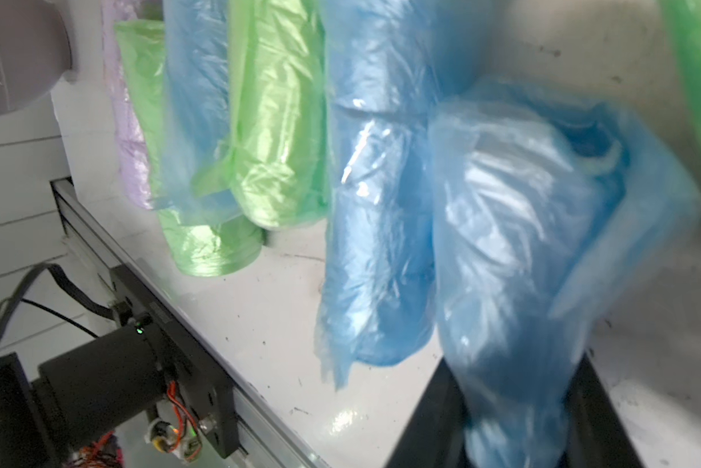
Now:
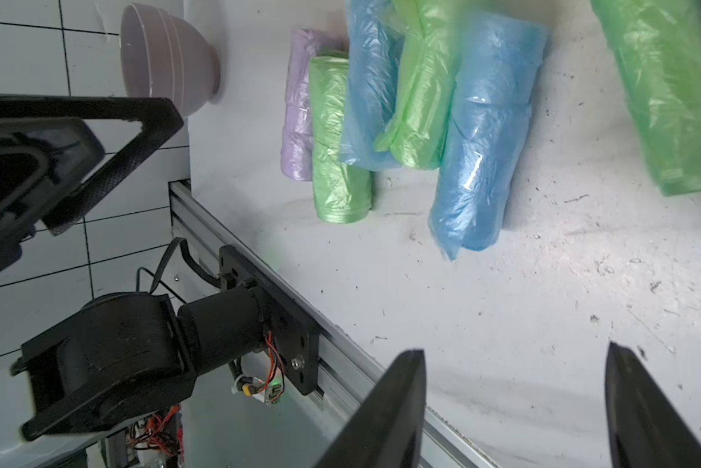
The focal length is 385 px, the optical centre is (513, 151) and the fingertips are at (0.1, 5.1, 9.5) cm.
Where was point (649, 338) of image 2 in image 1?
out of view
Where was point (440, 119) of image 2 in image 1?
[309, 137]
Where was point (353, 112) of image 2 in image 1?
[177, 120]
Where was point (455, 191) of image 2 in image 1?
[339, 273]
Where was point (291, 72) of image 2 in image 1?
[106, 47]
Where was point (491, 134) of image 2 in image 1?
[382, 171]
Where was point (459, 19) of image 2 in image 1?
out of view
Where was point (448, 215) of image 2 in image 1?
[332, 313]
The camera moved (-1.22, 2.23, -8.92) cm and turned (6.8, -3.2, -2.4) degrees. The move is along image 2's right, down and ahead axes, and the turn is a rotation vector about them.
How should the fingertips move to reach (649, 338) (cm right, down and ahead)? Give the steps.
In image 1: out of view, so can't triangulate
Estimated depth ~ 17.0 cm
Right of the camera ~ 6.0 cm
Down from the camera ~ 7.7 cm
From the fingertips = (right, down, depth) - fingertips = (6.0, 7.7, 17.0) - (0.1, 5.1, 9.5) = (5.9, 2.6, 7.5) cm
If I closed now, would that point be between the fingertips? no
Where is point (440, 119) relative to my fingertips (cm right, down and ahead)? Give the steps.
In image 1: (309, 137)
Lens distortion: small
With the camera's turn undone = (309, 137) rotated by (-6.8, 3.2, 2.4) degrees = (335, 175)
Shift in x = 335 - 440 = -105 px
Pixels from centre = 335 - 513 = -178 px
Depth = (focal length * move right - pixels from centre * move ahead) / shift = (385 * (-1.22) - (-178) * (-8.92)) / (-105) = (-469.7 - 1587.76) / (-105) = -2057.46 / (-105) = 19.6 cm
Right of the camera = (x - centre x) * depth / focal length = (440 - 513) * 19.6 / 385 = -3.7 cm
Down from the camera = (y - centre y) * depth / focal length = (119 - 151) * 19.6 / 385 = -1.6 cm
From the fingertips = (right, down, depth) - fingertips = (-3.7, -1.6, 19.6) - (0.1, 5.1, 9.5) = (-3.8, -6.7, 10.1) cm
If I closed now, would that point be between the fingertips? no
